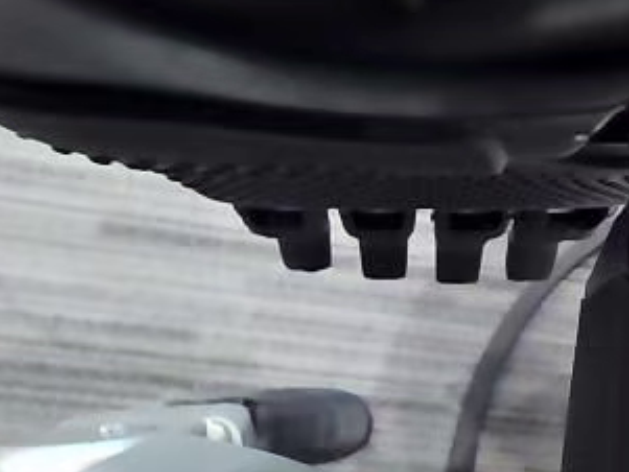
Comparing point (600,460) with point (299,257), the nearer to the camera is point (600,460).
Point (84,228) sits 626 mm from the camera.
The camera's distance to point (42,427) comes out to 578 mm.
Point (11,314) sits 605 mm from the camera.
Point (34,260) lies at a distance from point (600,460) of about 625 mm.
distance from point (299,257) to point (11,314) is roughly 546 mm
In camera coordinates, point (92,412) has a depth of 580 mm.
